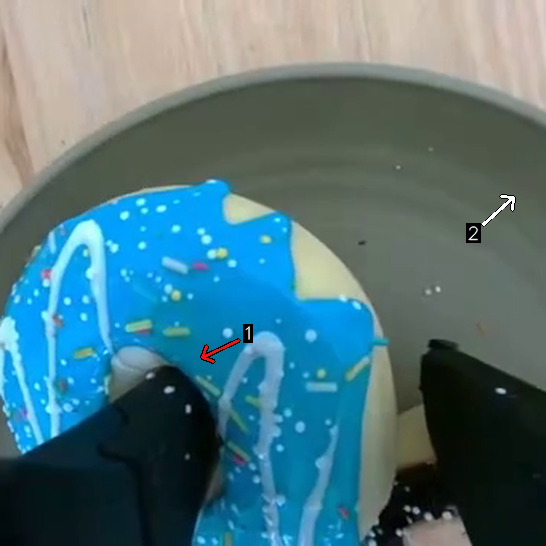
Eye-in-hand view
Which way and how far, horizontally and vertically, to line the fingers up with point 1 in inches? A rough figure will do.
left: 1; up: 1
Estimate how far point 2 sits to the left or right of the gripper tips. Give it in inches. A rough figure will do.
right: 2
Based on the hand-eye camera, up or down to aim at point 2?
up
